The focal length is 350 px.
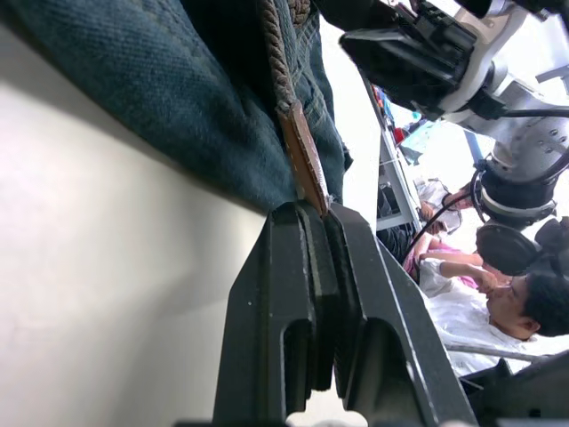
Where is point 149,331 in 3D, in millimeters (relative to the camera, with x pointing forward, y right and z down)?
(86, -32, 30)

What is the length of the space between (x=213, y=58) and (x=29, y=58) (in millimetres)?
48

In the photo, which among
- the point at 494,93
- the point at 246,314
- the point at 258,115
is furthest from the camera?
the point at 494,93

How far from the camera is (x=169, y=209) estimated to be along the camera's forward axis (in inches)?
4.09

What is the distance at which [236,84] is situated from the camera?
12.3 centimetres

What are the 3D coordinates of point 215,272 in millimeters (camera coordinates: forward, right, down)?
(114, -21, 20)

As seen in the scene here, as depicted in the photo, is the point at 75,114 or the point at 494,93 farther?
the point at 494,93

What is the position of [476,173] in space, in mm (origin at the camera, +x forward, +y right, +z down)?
(336, 190, -36)

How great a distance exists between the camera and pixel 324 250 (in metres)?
0.070

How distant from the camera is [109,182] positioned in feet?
0.290

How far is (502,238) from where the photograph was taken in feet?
1.068

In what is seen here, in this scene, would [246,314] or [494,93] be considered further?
[494,93]

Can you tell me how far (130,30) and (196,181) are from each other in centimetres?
4.9

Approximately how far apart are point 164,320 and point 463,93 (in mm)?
214

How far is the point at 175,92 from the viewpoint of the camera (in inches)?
3.76

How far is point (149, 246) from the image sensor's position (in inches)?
3.70

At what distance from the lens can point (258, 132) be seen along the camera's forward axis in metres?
0.129

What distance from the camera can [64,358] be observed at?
0.230 feet

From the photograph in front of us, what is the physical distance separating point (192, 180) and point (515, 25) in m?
0.197

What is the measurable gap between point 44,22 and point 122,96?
0.021 m

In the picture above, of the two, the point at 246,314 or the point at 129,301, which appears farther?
the point at 129,301

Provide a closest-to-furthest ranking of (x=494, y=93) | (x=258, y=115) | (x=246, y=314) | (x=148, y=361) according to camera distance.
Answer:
1. (x=246, y=314)
2. (x=148, y=361)
3. (x=258, y=115)
4. (x=494, y=93)

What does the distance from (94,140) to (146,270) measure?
1.37 inches
